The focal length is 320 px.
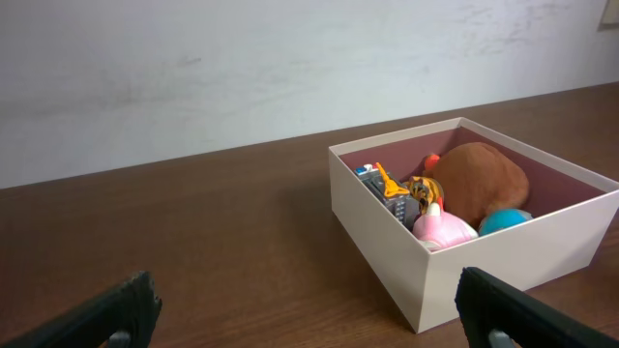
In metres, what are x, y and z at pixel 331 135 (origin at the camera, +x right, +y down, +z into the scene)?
(0.041, -0.078, 0.628)

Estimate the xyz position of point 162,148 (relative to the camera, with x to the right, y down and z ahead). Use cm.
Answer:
(-27.9, -5.0, 59.2)

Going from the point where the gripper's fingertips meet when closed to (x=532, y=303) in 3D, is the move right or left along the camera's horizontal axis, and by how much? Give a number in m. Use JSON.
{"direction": "right", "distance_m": 0.051}

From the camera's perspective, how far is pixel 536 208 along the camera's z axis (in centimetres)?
33.6

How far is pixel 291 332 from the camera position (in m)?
0.271

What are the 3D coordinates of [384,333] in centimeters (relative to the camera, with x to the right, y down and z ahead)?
(6.2, 13.4, 26.2)

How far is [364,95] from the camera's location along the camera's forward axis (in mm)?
639

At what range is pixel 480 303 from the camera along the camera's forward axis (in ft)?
0.274

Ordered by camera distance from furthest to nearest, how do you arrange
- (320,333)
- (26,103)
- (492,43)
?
(492,43) → (26,103) → (320,333)

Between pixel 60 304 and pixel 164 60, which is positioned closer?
pixel 60 304

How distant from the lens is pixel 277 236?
1.254 feet

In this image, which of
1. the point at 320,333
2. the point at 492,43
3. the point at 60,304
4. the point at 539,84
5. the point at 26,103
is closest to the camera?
the point at 320,333

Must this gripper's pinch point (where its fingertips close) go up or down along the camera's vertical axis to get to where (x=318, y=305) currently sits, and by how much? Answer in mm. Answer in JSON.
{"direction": "down", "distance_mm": 88}

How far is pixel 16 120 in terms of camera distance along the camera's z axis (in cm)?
51.3

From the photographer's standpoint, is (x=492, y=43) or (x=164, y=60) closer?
(x=164, y=60)

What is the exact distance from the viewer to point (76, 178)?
560 millimetres

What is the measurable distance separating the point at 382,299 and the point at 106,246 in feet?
1.113

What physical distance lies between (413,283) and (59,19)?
0.602 metres

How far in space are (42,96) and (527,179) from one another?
707 mm

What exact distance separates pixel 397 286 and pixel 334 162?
15.3 cm

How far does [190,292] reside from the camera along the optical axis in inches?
12.53

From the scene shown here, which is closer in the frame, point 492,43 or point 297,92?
point 297,92

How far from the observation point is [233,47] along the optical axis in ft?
1.782

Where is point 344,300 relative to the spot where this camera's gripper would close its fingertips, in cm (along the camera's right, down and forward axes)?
(3.3, 8.4, 19.9)

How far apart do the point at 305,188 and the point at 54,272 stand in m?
0.321

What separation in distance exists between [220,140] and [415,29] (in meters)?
0.435

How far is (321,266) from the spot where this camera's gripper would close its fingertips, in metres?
0.247
